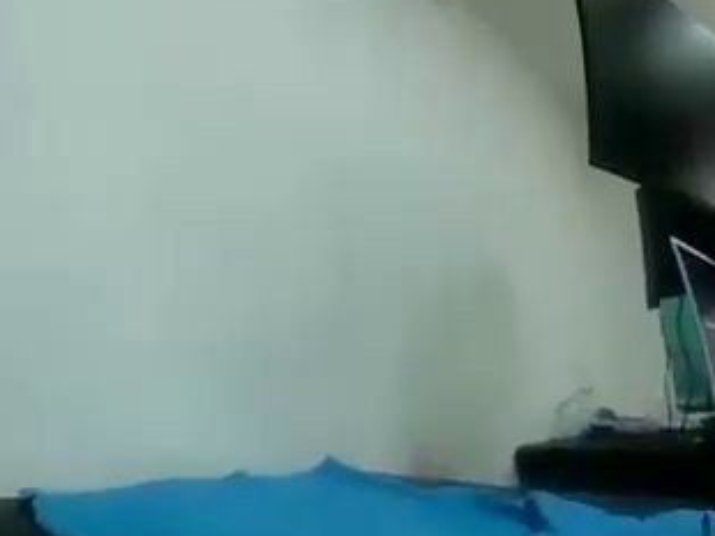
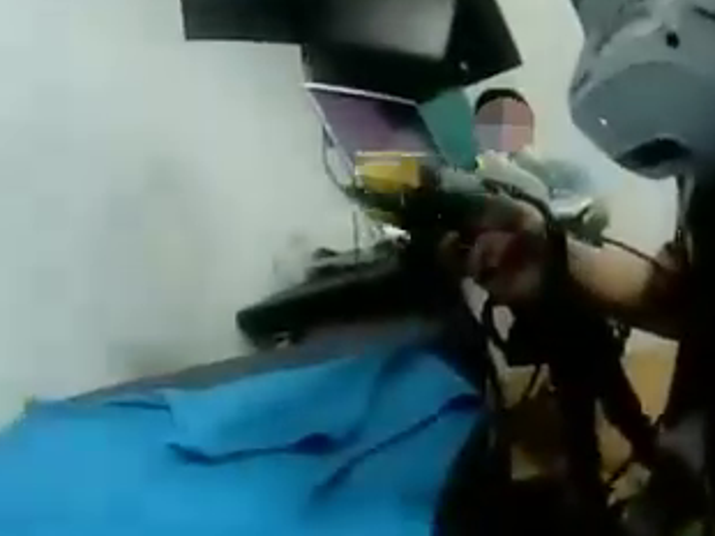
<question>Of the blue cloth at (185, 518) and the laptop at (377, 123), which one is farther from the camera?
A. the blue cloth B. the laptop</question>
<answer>B</answer>
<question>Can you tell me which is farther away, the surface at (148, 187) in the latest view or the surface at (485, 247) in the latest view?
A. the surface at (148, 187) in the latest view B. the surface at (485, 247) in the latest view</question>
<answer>A</answer>
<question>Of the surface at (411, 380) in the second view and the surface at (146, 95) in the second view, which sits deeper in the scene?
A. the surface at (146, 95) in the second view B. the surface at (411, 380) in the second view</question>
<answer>A</answer>
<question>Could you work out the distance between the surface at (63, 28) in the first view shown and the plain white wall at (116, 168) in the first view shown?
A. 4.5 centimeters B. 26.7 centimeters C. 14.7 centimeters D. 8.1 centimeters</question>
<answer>B</answer>
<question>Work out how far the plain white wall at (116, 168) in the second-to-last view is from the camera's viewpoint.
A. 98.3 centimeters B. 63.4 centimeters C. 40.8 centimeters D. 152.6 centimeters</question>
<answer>B</answer>
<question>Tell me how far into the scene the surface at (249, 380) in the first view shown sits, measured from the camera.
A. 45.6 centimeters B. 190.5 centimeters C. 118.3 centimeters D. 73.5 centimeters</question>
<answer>D</answer>
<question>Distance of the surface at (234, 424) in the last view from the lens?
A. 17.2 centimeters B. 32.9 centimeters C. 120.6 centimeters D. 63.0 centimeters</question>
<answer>B</answer>
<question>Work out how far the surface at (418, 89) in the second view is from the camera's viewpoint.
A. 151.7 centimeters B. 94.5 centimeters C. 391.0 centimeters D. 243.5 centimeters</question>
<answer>B</answer>
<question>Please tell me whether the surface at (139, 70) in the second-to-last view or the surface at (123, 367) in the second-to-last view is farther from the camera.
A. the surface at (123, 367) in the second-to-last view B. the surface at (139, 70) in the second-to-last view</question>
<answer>B</answer>
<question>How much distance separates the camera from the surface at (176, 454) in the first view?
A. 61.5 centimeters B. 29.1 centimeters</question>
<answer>A</answer>
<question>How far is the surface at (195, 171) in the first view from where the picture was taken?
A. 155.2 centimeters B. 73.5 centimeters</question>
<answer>B</answer>
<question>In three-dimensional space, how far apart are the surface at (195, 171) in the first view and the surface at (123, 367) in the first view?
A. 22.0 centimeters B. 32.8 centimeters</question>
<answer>B</answer>
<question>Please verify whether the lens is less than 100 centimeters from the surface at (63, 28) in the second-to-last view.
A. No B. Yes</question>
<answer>B</answer>
